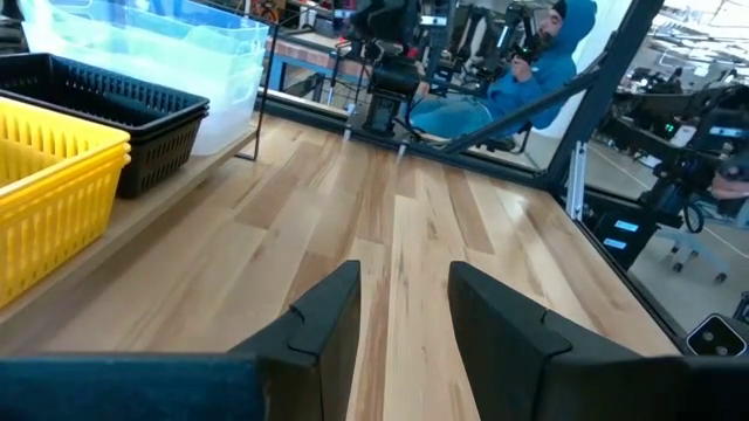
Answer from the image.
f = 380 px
Operator: Before grasping the yellow basket at [48, 202], does the gripper need to go left?
Robot: yep
Operator: Before grasping the black basket at [48, 81], does the gripper need to go left?
Robot: yep
Operator: Is the black basket at [48, 81] still farther away than 60 cm along the line the tool tip is pointing?
Robot: nope
Operator: How far in front of the tool tip does the yellow basket at [48, 202] sit along the approach axis, ignoring sideways offset? Give it in centimeters.
Robot: approximately 8 cm
